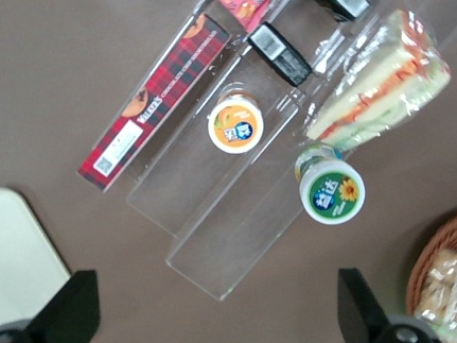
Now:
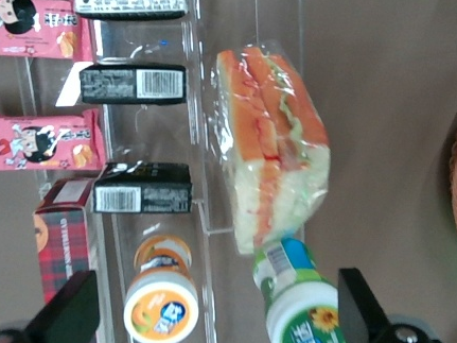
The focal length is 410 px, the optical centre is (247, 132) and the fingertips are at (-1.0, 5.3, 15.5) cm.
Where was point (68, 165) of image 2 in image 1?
[233, 8]
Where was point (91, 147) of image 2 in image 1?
[255, 10]
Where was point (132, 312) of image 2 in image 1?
[222, 109]
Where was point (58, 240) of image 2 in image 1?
[200, 41]
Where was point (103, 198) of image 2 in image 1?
[261, 33]
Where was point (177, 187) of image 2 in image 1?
[304, 66]
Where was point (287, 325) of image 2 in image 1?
[326, 174]
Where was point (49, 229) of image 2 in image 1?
[201, 30]
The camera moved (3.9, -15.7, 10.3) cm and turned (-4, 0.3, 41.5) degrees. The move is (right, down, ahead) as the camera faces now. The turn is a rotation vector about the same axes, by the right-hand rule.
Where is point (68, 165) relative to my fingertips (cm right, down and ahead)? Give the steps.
Same point in image 1: (233, 8)
Lens distortion: small
Without the rotation = (233, 8) rotated by (4, -0.3, -41.5) degrees = (140, 21)
Shift in y = 21 − 165 = -144 px
Pixels from centre = 21 − 132 = -111 px
Depth = (focal length × move down − pixels from centre × move ahead) / shift = (410 × (-15.7) − (-111) × 10.3) / (-144) = (-6437 − (-1143.3)) / (-144) = -5293.7 / (-144) = 36.8 cm
Right of the camera = (x − centre x) × depth / focal length = (68 − 247) × 36.8 / 410 = -16.1 cm
Down from the camera = (y − centre y) × depth / focal length = (165 − 132) × 36.8 / 410 = 3.0 cm
From the fingertips = (right, down, depth) − fingertips = (-16.1, 3.0, 36.8) − (-1.0, 5.3, 15.5) = (-15.1, -2.3, 21.3) cm
Is that point where the fingertips would close? no
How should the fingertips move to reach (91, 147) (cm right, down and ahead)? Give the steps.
Same point in image 1: (255, 10)
Lens distortion: small
Without the rotation = (255, 10) rotated by (4, -0.3, -41.5) degrees = (158, 7)
Shift in y = 7 − 147 = -140 px
Pixels from centre = 7 − 132 = -125 px
Depth = (focal length × move down − pixels from centre × move ahead) / shift = (410 × (-15.7) − (-125) × 10.3) / (-140) = (-6437 − (-1287.5)) / (-140) = -5149.5 / (-140) = 36.8 cm
Right of the camera = (x − centre x) × depth / focal length = (91 − 247) × 36.8 / 410 = -14.0 cm
Down from the camera = (y − centre y) × depth / focal length = (147 − 132) × 36.8 / 410 = 1.3 cm
From the fingertips = (right, down, depth) − fingertips = (-14.0, 1.3, 36.8) − (-1.0, 5.3, 15.5) = (-13.0, -4.0, 21.3) cm
Is that point where the fingertips would close? no
